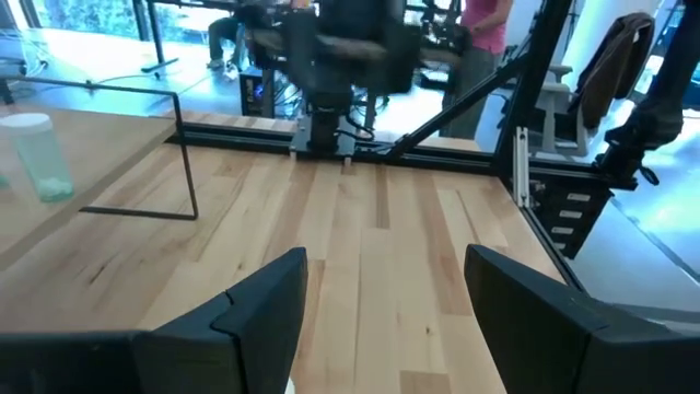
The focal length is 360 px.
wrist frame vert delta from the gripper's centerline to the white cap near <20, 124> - 2.2 cm up
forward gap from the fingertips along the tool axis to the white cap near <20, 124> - 14.8 cm
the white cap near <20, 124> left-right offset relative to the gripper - 24.1 cm left
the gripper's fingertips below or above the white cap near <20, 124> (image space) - below
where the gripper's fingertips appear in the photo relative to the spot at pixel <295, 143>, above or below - below
